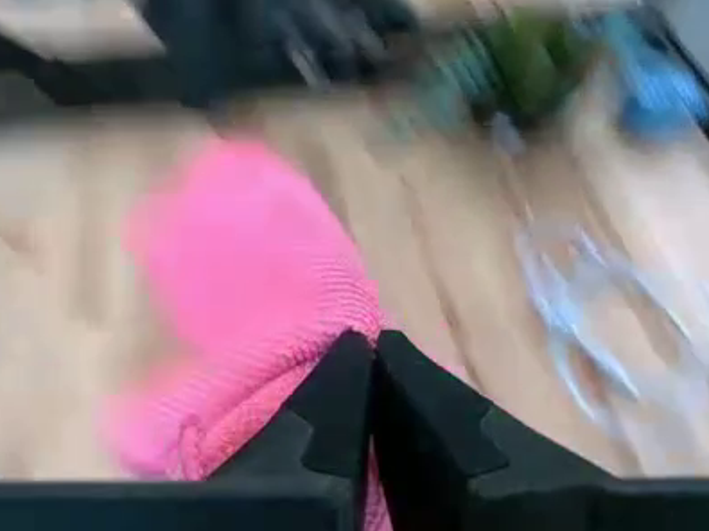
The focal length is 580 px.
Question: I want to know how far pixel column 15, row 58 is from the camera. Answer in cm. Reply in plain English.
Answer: The range from the camera to pixel column 15, row 58 is 41.4 centimetres.

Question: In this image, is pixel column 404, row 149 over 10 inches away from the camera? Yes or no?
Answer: yes

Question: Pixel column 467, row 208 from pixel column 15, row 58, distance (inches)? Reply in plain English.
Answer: Pixel column 467, row 208 and pixel column 15, row 58 sit about 13.9 inches from each other.

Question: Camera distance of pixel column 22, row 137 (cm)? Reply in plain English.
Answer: Measured from the camera, pixel column 22, row 137 is 41.6 centimetres away.

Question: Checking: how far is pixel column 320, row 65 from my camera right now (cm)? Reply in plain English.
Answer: In camera coordinates, pixel column 320, row 65 has a depth of 46.2 centimetres.

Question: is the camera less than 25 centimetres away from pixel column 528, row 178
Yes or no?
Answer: no

